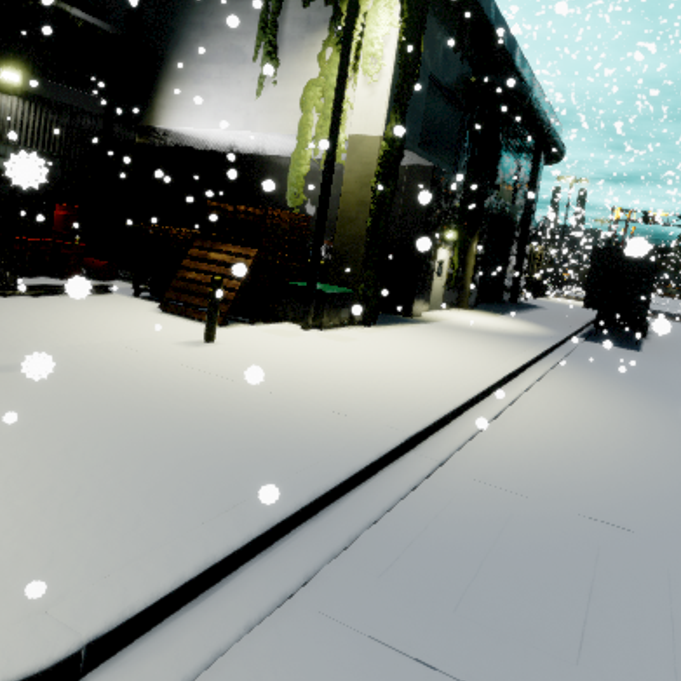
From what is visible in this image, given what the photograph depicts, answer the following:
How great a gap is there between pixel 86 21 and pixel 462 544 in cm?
1803

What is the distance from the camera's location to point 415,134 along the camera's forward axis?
16341 mm

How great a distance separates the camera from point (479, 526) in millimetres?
5357

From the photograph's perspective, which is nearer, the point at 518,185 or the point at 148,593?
the point at 148,593

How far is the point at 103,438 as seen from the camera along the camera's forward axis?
557 cm

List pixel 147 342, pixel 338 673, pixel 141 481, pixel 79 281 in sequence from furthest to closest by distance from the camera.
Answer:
pixel 147 342
pixel 141 481
pixel 79 281
pixel 338 673

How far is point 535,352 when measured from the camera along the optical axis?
14.3 m

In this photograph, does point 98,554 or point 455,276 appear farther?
point 455,276

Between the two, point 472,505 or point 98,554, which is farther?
point 472,505

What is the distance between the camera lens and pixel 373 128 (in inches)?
537

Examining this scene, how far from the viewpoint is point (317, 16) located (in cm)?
1469

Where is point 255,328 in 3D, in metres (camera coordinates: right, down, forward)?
(-1.81, -0.34, 12.30)

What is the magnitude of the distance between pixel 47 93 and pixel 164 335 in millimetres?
9813

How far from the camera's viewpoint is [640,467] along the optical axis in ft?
24.9

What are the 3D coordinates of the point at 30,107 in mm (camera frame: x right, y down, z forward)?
(-8643, -6616, 15536)

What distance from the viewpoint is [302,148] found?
15217 millimetres

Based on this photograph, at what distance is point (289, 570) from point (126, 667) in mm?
1250

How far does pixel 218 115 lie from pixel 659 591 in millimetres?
16283

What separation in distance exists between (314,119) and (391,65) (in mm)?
2783

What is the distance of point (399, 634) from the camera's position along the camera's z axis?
12.5 feet

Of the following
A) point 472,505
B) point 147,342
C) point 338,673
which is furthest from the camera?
point 147,342

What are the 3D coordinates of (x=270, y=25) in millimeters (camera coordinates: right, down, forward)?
(-1999, -9184, 15331)

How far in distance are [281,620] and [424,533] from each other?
1.72 meters
